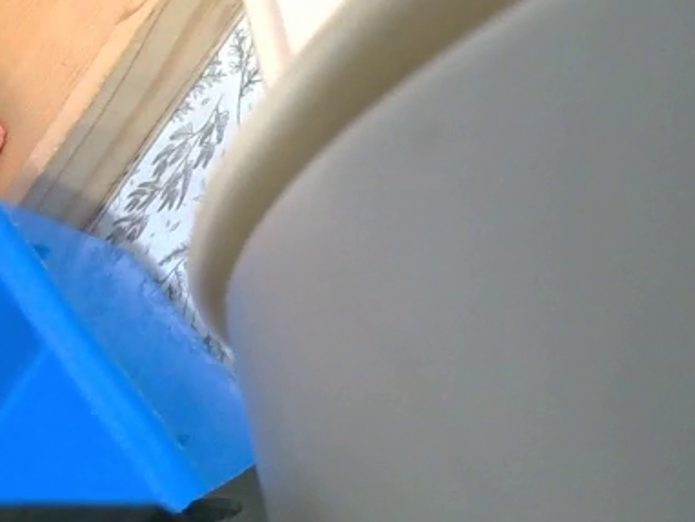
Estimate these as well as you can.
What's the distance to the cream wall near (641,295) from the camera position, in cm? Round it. approximately 5 cm
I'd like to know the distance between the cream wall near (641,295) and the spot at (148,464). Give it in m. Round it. approximately 0.22 m
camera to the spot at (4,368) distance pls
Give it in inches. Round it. approximately 18 in
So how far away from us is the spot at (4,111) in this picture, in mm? approximately 510 mm
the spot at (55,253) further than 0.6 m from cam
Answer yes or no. no
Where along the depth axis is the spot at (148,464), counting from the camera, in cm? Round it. approximately 24 cm
